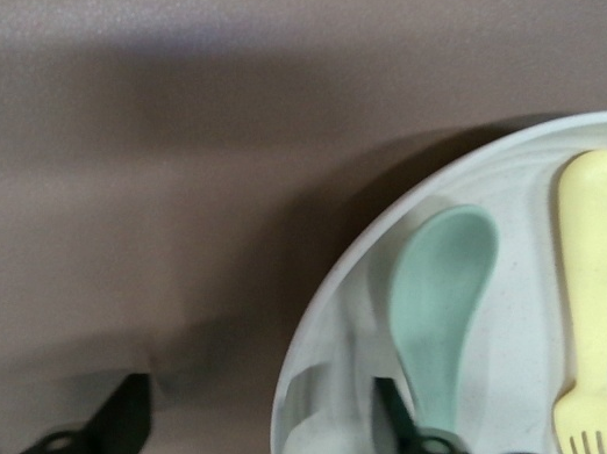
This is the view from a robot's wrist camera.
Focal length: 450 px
What translation, sideways and vertical only, points the jaws at the plate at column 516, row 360? I need it in centimeters. Answer in JSON. Positive means right and down.

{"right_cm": 10.4, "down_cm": -1.0}

what's the forward distance to the plate from the fingertips along the tool axis
I need it in centimeters. Answer in JSON.

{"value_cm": 2.2}

Left/right offset of the spoon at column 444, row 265 with respect to the end effector? I need it in centimeters. Answer in JSON. Use signs: + is right.

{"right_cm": 6.2}

Can you tell me how I should move the hand, sideways, vertically and forward or back, to get to the fork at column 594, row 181? I need it in centimeters. Answer in JSON. Positive means right and down and forward.

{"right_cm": 11.5, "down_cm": -8.2, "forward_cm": -0.3}

which way in the cam pic up or down so the jaws face the spoon
Answer in JSON.

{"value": "up"}

Range to the spoon? I need it in centimeters. Answer in JSON.

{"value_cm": 15.0}

